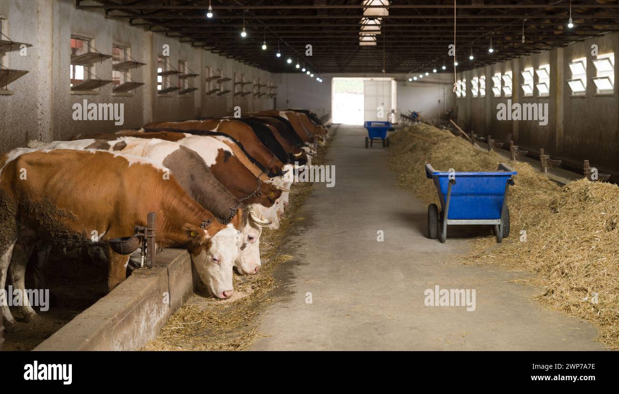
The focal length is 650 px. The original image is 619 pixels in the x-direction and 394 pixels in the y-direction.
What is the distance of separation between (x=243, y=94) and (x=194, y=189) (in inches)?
1076

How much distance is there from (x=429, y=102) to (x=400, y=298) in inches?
1816

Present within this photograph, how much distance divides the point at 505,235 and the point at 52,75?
8675 millimetres

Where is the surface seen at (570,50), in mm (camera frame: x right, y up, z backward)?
(8877, 4985, -21953)

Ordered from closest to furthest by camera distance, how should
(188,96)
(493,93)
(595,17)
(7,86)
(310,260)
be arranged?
1. (310,260)
2. (7,86)
3. (595,17)
4. (188,96)
5. (493,93)

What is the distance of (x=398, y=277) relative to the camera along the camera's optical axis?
697 centimetres

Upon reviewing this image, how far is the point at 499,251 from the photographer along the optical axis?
7930 mm

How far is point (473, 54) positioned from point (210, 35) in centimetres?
1392

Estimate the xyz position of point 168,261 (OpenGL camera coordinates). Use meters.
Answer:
(-1.28, -0.58, -5.86)

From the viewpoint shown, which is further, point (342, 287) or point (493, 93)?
point (493, 93)

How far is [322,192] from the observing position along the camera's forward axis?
44.1 feet

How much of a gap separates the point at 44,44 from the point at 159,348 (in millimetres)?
8712

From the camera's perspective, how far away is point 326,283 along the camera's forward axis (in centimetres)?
676

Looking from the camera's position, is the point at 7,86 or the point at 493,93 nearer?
the point at 7,86

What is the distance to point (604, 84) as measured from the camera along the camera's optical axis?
61.5ft

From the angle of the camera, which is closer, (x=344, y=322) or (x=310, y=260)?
(x=344, y=322)

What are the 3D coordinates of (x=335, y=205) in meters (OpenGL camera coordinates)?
(0.47, -0.15, -11.79)

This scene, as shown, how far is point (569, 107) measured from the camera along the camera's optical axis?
21906 mm

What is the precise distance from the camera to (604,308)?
18.3 feet

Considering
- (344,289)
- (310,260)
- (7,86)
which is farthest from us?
(7,86)

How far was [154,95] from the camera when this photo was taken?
58.8 ft

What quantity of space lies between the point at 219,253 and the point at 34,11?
7.48m

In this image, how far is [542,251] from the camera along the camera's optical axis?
746 cm
